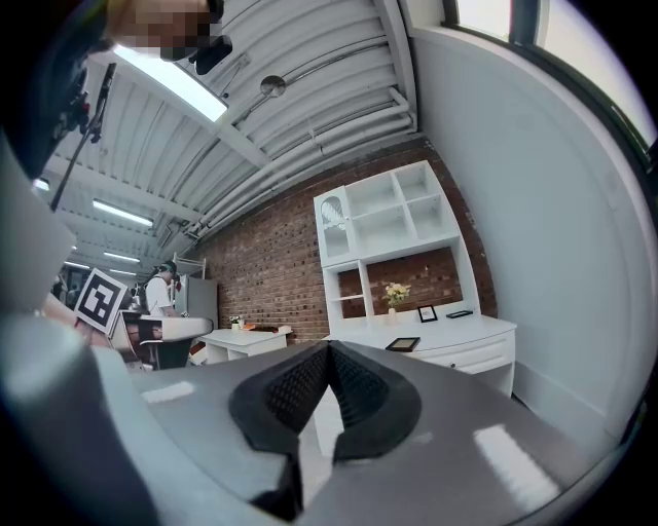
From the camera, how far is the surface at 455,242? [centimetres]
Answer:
88.3 centimetres.
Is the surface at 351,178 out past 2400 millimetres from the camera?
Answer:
No
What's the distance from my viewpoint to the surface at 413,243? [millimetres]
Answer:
Approximately 923 millimetres.
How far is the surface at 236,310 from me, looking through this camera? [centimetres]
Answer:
196.6 centimetres.
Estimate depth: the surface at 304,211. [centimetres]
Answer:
The depth is 174.4 centimetres.
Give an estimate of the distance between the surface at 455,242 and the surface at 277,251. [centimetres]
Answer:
Just about 175.5 centimetres.
